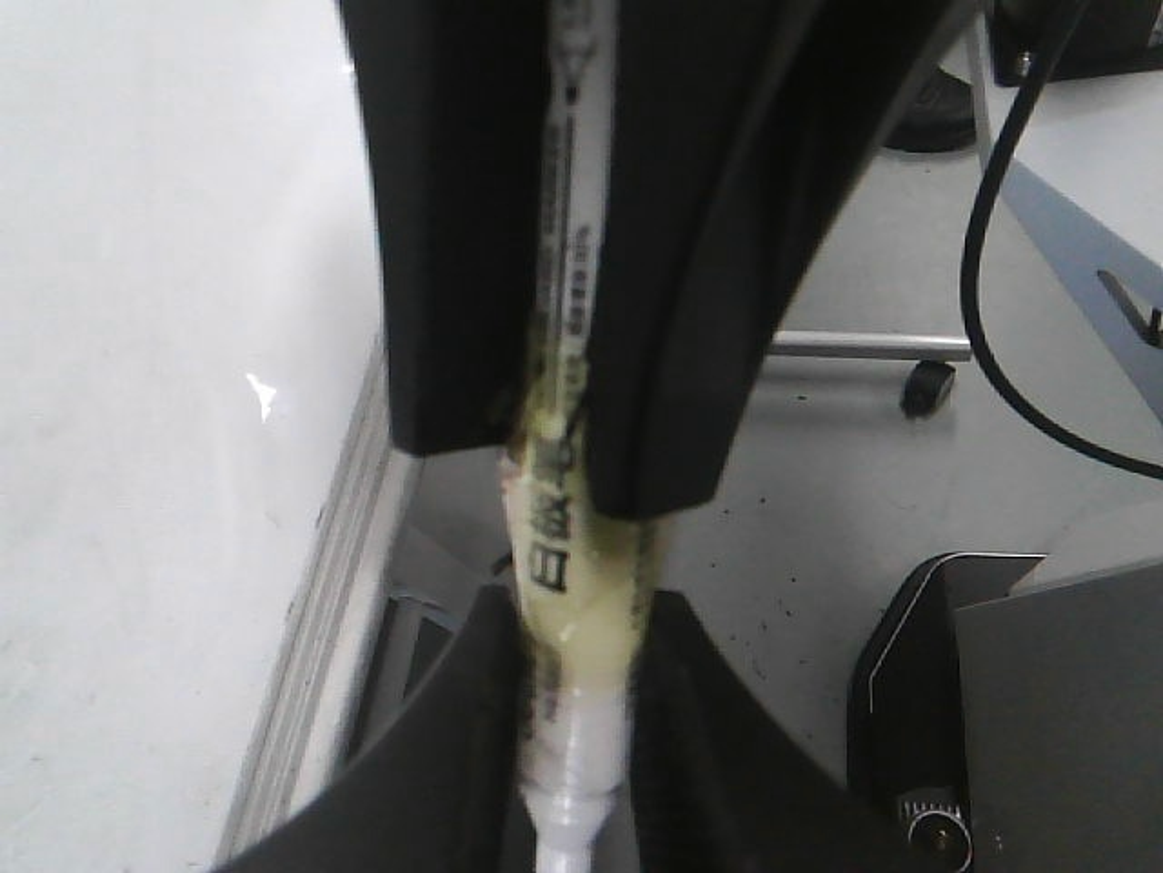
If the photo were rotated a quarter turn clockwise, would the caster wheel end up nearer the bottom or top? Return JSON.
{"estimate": "bottom"}
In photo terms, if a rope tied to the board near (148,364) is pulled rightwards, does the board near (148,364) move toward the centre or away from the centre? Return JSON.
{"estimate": "toward the centre"}
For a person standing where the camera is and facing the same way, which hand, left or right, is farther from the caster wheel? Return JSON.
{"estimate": "left"}
